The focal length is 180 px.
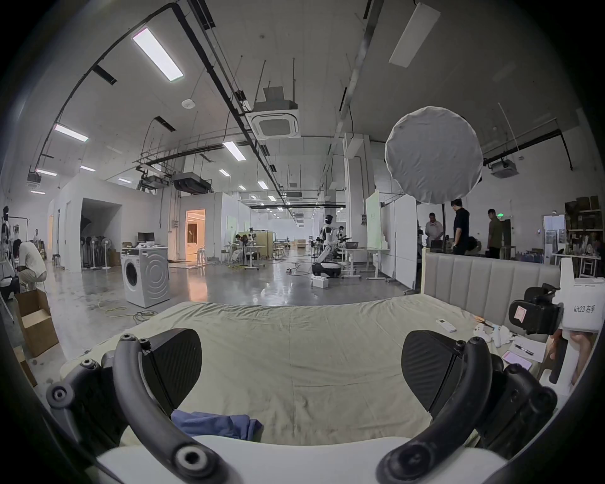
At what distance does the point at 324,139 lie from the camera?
6396 mm

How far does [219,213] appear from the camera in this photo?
6863 millimetres

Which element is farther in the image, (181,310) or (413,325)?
(181,310)

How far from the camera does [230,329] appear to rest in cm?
82.5

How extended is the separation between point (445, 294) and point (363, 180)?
6.009 m

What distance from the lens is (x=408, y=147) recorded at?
1.117 m

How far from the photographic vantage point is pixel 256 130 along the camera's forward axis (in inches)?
126.31

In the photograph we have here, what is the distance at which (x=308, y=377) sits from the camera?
1.631ft

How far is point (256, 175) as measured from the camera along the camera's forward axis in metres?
7.630

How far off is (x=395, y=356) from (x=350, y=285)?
3.065 meters

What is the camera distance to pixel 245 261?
6.356 meters

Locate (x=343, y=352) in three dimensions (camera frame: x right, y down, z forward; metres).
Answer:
(0.170, 0.452, 0.640)

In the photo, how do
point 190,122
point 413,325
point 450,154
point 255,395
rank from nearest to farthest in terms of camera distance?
point 255,395 < point 413,325 < point 450,154 < point 190,122

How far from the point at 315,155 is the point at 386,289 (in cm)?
660.8

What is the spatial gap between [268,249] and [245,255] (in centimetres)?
110.7

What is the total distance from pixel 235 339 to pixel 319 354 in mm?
396

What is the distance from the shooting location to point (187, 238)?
6.779 m

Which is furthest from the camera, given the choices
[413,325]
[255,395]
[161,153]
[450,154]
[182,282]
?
[161,153]

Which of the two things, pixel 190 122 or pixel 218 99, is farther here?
pixel 190 122

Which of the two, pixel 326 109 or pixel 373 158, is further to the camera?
pixel 373 158

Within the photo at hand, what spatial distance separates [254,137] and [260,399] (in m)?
5.456

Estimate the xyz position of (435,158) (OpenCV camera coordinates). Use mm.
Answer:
(1023, -651, 1034)

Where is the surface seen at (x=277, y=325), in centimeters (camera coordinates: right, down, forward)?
(-14.0, 45.0, 91.1)
